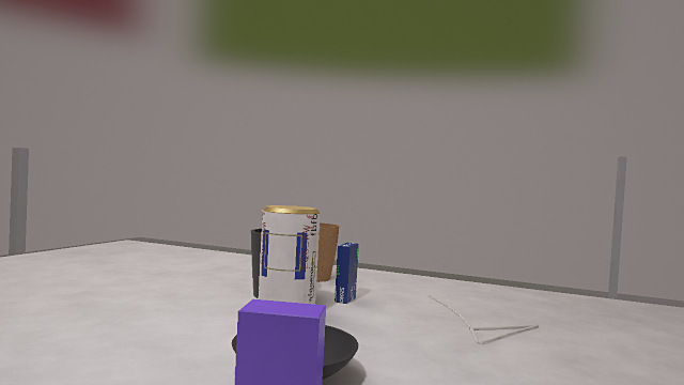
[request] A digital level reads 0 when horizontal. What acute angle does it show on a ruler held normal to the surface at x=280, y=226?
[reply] Approx. 0°.
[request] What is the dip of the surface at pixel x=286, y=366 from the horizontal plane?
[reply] Approx. 90°.
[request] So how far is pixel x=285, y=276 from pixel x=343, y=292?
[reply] Approx. 11.0 centimetres.
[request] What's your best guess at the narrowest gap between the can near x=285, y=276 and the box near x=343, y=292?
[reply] Approx. 4.4 centimetres.
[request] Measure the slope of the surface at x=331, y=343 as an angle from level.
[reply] Approx. 48°.
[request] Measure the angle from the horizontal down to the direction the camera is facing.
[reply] Approx. 2°.
